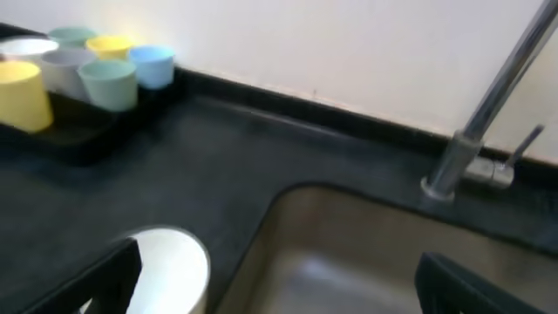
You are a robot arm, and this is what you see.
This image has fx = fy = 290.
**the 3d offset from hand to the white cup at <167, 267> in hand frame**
Left 7.7 centimetres, down 8.3 centimetres, forward 6.2 centimetres.

